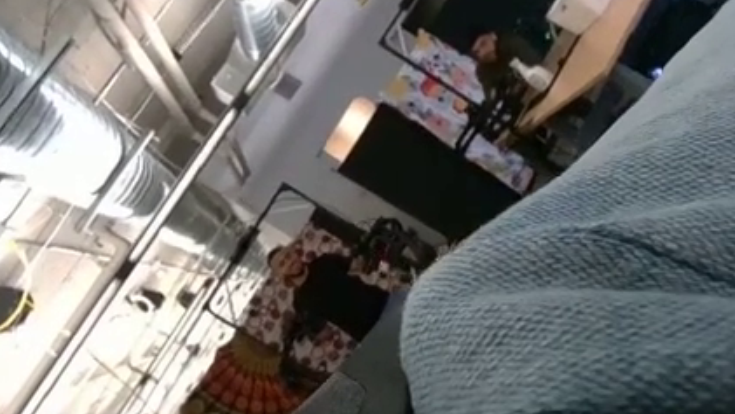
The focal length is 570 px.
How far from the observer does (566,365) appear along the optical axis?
5.9 cm

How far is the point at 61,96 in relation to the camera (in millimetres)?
2581

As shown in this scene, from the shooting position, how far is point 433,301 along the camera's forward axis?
7.5 cm

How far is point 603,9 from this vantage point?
2.941 m

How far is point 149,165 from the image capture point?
3.631 meters

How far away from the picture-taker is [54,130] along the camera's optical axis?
256.9 cm

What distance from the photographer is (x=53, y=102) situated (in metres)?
2.506

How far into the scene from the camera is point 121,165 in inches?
132.79

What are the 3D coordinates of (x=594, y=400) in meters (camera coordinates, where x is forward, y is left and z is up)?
(0.056, -0.023, -0.020)

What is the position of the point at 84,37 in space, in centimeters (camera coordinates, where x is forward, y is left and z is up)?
(321.1, 156.4, 93.4)

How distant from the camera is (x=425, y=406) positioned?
0.065 metres
